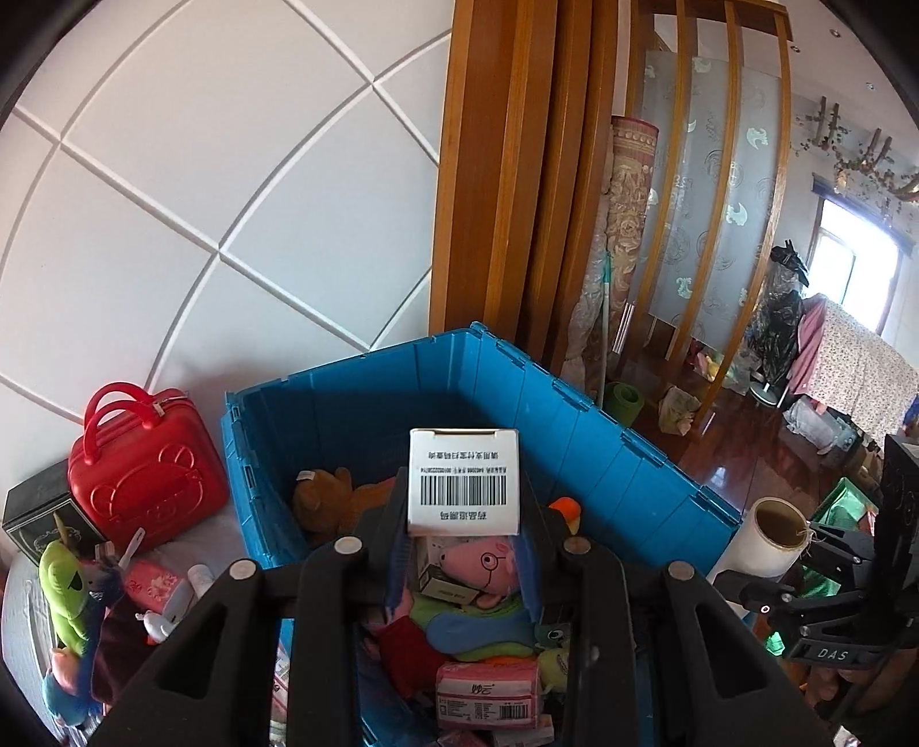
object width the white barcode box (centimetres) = 3
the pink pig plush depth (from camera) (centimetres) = 41
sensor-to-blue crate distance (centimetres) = 43
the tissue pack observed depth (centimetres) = 27
